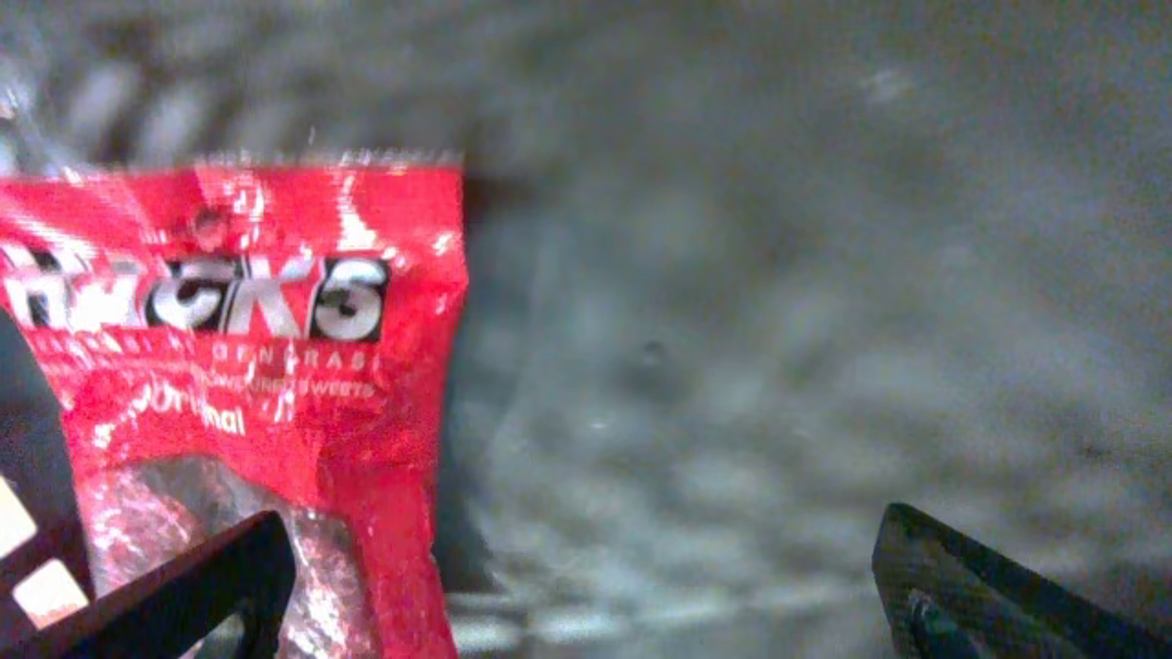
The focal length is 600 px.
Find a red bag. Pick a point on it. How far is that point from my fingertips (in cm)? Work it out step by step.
Where the fingertips would meet: at (582, 541), depth ~ 9.5 cm
Red bag: at (233, 299), depth ~ 13.5 cm
Forward = object depth - fingertip depth = 13.5 - 9.5 = 4.0 cm
Right of the fingertips ~ -8.0 cm
Down from the fingertips ~ -4.1 cm
Total distance = sqrt(forward**2 + right**2 + down**2) = sqrt(4.0**2 + (-8.0)**2 + (-4.1)**2) = 9.8 cm
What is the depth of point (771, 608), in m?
0.194
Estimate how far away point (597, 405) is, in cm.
17.1
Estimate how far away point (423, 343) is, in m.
0.144
